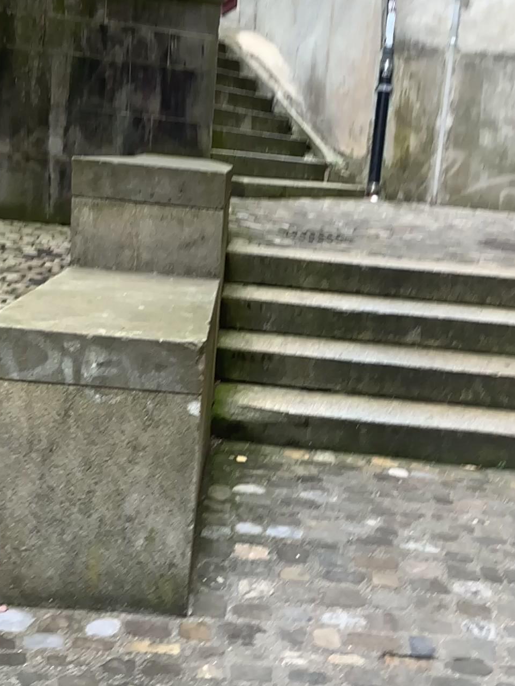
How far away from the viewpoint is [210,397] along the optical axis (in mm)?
3294

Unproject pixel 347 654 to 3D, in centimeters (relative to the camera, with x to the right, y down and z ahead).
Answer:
(20, 69, 187)

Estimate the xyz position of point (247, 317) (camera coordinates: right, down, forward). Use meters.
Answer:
(-0.05, -0.11, 3.66)

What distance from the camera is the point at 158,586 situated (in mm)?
1982

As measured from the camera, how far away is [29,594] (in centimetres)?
198

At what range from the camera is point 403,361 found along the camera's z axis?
349 centimetres

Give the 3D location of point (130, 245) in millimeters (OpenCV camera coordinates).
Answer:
(-410, -315, 2778)

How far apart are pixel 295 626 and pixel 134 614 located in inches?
14.6

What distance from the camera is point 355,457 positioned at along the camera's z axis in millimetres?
3052

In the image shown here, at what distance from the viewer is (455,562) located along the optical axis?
2.33 meters

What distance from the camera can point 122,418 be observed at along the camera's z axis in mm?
1905

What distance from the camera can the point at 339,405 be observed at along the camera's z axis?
10.8 ft

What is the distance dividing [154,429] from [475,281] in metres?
2.41

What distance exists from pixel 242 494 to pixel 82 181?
1.14 m

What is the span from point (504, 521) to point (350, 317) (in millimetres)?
1320

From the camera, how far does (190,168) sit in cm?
281
